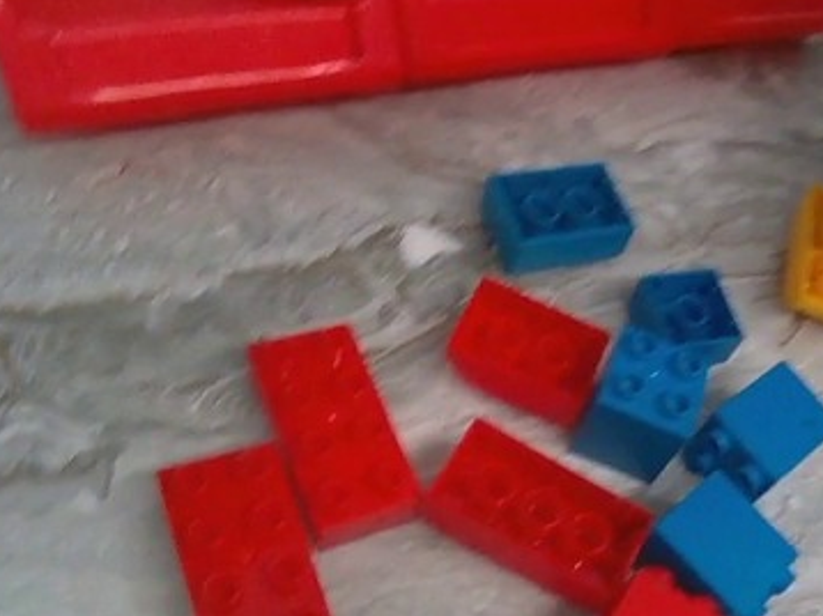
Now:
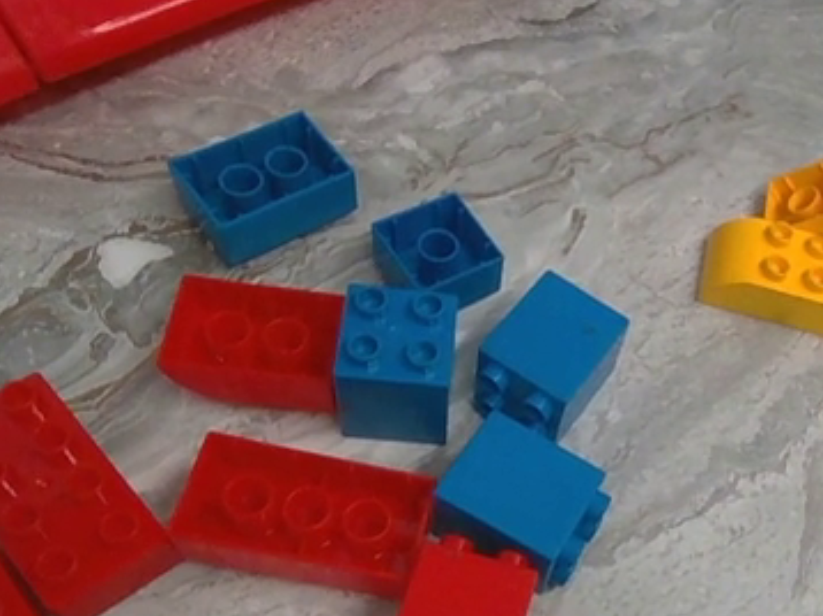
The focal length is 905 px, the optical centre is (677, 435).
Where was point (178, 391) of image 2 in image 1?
[442, 370]
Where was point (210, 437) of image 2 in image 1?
[476, 422]
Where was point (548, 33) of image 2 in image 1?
[803, 148]
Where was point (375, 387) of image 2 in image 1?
[626, 420]
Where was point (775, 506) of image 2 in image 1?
out of view
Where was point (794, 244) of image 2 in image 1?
out of view
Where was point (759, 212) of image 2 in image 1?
out of view
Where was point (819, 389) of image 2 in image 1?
out of view
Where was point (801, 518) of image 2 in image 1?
out of view
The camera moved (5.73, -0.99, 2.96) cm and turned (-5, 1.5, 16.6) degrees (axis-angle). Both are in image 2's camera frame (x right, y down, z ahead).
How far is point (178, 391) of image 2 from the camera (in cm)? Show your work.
Same point in image 1: (442, 370)
Lens distortion: small
With the camera's turn undone = (442, 370) rotated by (5, -1.5, -16.6) degrees = (395, 365)
Disparity in x = 395 − 178 = 217 px
Pixels from centre = 395 − 677 = -282 px
Depth = (focal length × move right − pixels from centre × move ahead) / disparity = (905 × 5.73 − (-282) × 2.96) / 217 = (5185.65 − (-834.72)) / 217 = 6020.37 / 217 = 27.7 cm
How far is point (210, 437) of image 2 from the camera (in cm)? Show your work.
Same point in image 1: (476, 422)
Lens distortion: small
With the camera's turn undone = (476, 422) rotated by (5, -1.5, -16.6) degrees = (444, 406)
Disparity in x = 444 − 210 = 234 px
Pixels from centre = 444 − 677 = -233 px
Depth = (focal length × move right − pixels from centre × move ahead) / disparity = (905 × 5.73 − (-233) × 2.96) / 234 = (5185.65 − (-689.68)) / 234 = 5875.33 / 234 = 25.1 cm
